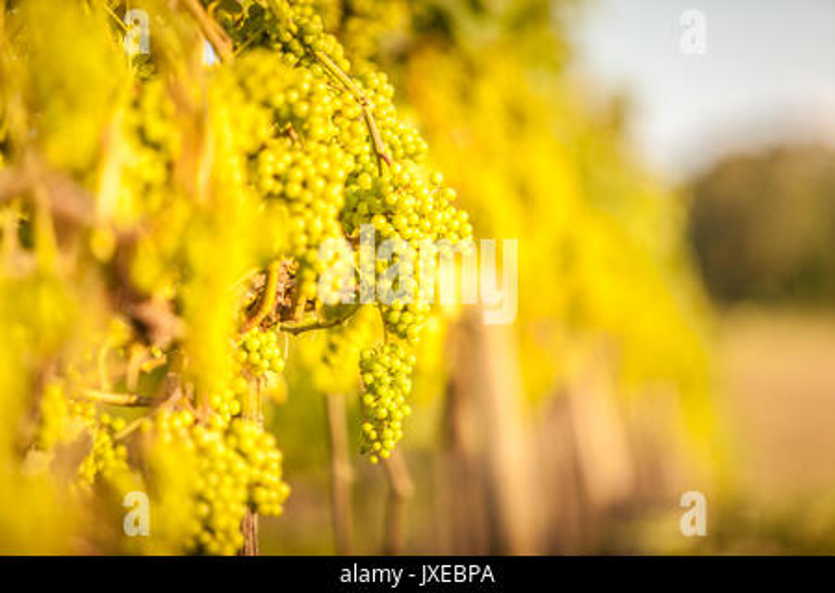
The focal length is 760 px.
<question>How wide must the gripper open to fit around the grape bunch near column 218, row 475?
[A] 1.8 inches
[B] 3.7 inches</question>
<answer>B</answer>
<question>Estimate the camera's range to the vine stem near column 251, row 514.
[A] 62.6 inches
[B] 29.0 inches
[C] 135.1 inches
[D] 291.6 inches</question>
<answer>B</answer>
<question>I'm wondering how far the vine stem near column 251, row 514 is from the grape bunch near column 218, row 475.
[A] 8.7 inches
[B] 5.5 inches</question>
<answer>B</answer>
